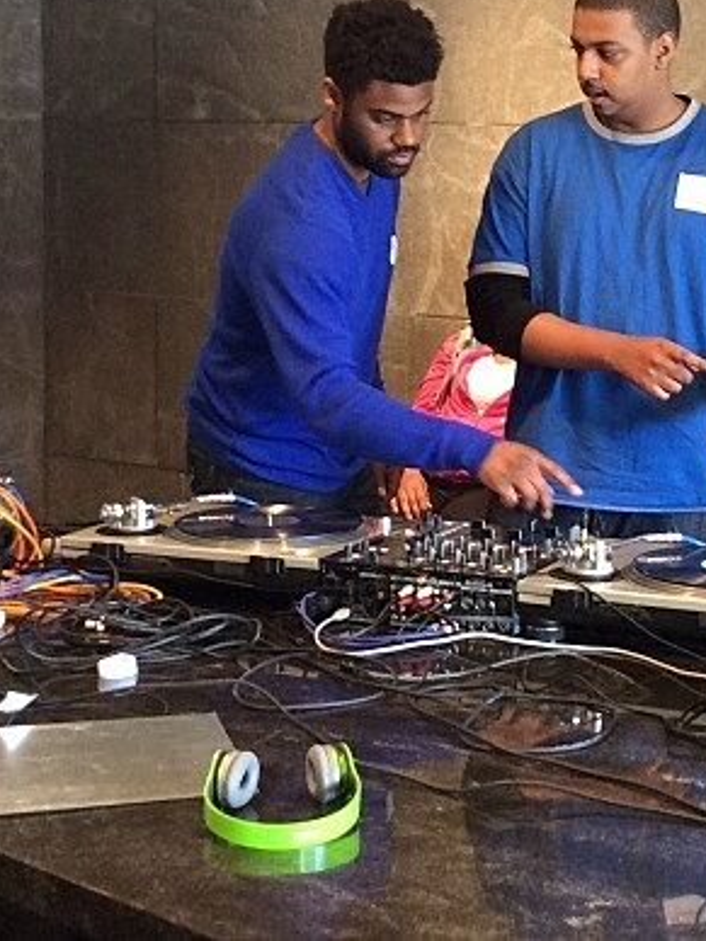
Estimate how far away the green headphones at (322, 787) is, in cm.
153.1
